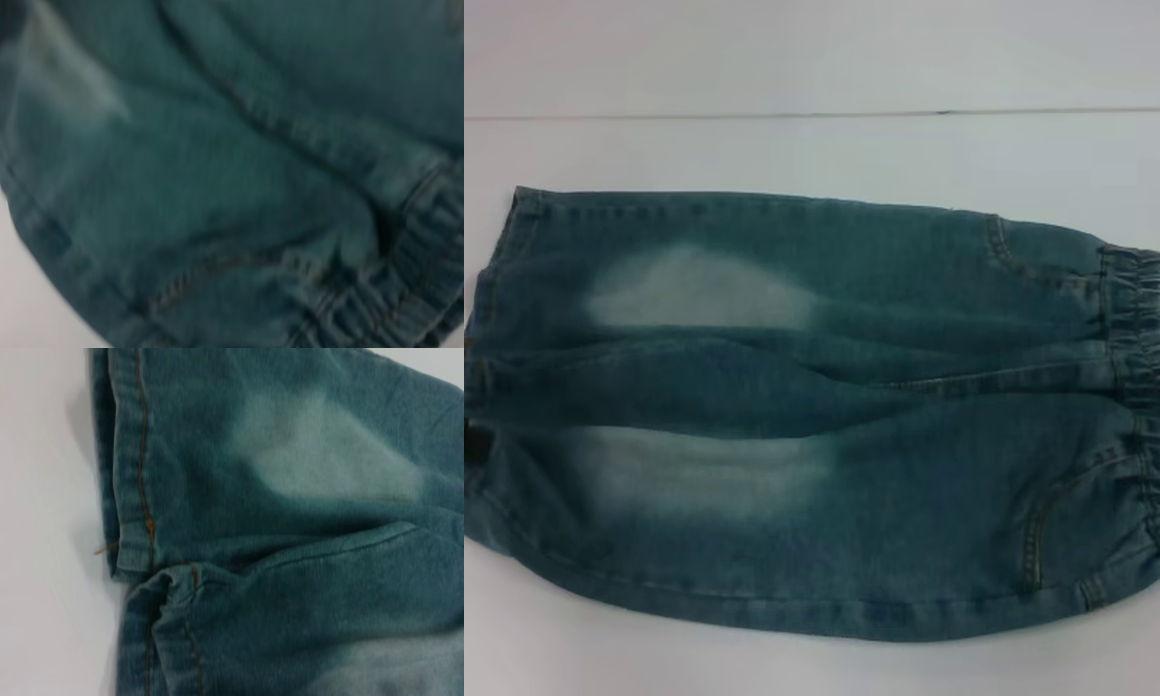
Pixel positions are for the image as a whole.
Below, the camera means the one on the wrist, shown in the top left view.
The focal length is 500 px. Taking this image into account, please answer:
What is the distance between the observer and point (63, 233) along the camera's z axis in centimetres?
33.5

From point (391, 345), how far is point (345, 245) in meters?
0.05

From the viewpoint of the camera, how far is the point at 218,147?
1.021ft

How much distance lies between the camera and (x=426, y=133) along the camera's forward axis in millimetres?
273

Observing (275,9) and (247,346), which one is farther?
(275,9)

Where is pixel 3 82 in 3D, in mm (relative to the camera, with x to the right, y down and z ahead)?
(-189, -76, 421)

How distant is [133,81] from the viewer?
36.0 cm

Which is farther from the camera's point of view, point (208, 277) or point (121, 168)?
point (121, 168)

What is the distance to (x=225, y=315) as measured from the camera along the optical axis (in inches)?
10.96

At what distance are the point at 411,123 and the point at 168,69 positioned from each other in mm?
163

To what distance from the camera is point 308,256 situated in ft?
0.89

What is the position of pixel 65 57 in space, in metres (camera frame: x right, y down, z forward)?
(-0.132, -0.093, 0.405)

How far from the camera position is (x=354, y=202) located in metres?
0.27

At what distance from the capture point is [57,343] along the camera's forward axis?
1.006 feet

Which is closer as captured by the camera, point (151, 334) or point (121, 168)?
point (151, 334)

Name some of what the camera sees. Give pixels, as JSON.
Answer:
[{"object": "elastic band", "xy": [397, 307]}]

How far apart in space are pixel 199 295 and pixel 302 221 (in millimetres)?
72

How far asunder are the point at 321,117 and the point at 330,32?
6.1 cm
